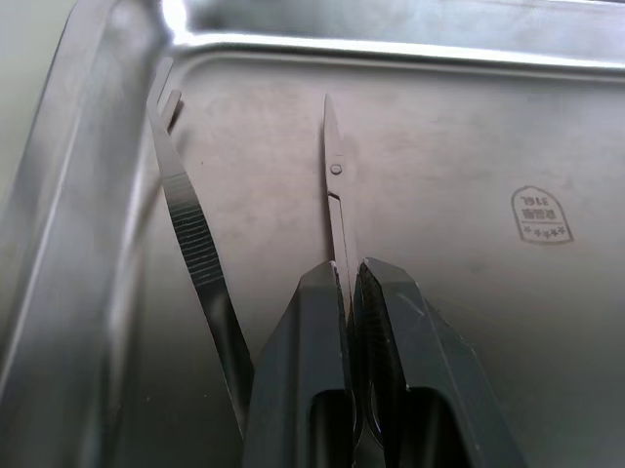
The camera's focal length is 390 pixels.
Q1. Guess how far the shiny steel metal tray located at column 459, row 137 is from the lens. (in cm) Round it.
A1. 13 cm.

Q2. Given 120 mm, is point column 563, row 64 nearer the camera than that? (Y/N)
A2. N

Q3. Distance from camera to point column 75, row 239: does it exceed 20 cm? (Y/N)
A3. N

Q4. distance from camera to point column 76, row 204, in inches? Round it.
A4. 4 in from the camera.

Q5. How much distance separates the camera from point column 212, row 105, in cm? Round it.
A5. Around 13 cm.

